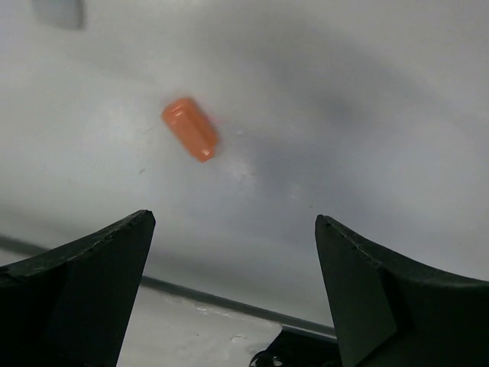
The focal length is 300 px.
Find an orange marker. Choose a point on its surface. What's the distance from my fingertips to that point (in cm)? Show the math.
Where the fingertips would meet: pixel (232, 219), depth ≈ 14.9 cm
Orange marker: pixel (182, 115), depth ≈ 21.0 cm
Ahead = object depth - fingertip depth = 21.0 - 14.9 = 6.1 cm
Right of the fingertips ≈ -3.7 cm
Down from the fingertips ≈ -6.6 cm
Distance = √(ahead² + right² + down²) = √(6.1² + (-3.7)² + (-6.6)²) = 9.7 cm
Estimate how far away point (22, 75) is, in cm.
19.7
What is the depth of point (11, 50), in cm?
19.0
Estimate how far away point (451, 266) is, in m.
0.323
